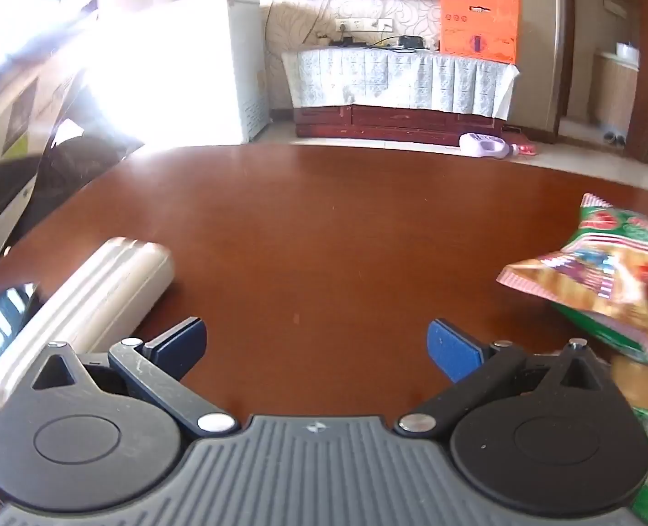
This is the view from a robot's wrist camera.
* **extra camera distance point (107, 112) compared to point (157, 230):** 577 mm
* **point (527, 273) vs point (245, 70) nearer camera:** Point (527, 273)
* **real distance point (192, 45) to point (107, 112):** 790 mm
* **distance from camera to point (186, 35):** 1339 mm
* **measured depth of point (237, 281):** 242 mm
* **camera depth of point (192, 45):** 1378 mm
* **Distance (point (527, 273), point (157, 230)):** 313 mm
